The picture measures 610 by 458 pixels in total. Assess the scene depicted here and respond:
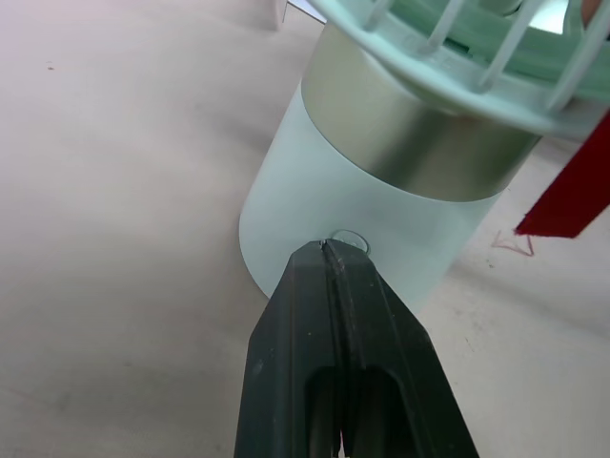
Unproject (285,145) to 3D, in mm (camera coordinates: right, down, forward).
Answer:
(-6, -24, 108)

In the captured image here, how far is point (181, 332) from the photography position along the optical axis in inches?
4.60

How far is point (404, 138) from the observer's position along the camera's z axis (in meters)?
0.08

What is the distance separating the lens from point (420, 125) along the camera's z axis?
0.08 metres

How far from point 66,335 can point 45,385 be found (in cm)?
1.4

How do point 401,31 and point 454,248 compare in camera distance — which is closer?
point 401,31

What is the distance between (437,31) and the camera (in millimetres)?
62

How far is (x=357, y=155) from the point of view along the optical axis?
0.09 meters

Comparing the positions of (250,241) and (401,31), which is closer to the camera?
(401,31)

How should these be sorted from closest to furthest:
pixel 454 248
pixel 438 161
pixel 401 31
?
pixel 401 31 → pixel 438 161 → pixel 454 248

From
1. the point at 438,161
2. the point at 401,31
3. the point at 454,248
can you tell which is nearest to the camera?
the point at 401,31

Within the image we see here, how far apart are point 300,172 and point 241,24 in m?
0.21

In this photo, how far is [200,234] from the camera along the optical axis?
14.2 centimetres

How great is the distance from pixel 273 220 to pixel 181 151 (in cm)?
7.6

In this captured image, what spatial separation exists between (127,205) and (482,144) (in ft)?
0.40

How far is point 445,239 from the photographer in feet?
0.34

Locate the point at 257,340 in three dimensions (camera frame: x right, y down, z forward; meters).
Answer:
(-0.008, 0.020, 0.066)

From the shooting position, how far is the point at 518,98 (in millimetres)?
62

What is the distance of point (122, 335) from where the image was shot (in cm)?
11.2

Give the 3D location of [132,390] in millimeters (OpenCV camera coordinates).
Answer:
(-48, 45, 104)

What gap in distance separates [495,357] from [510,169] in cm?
8.7

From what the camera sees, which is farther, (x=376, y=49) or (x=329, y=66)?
(x=329, y=66)

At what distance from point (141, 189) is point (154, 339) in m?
0.06
